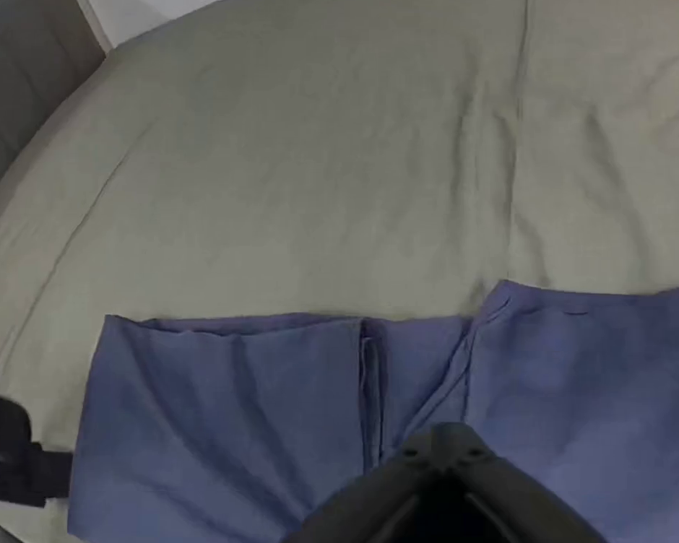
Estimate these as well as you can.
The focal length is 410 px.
1. Say the depth of point column 553, row 521. Report lengths in millimetres. A rough figure will do. Leave out the unit.
56
2. Tell me how far into the scene point column 308, row 414 sits, measured from the camera. Report lengths in millimetres. A rough figure will do. Leave out the unit.
227
3. Is point column 623, row 196 or point column 539, row 404 the nearer one?
point column 539, row 404
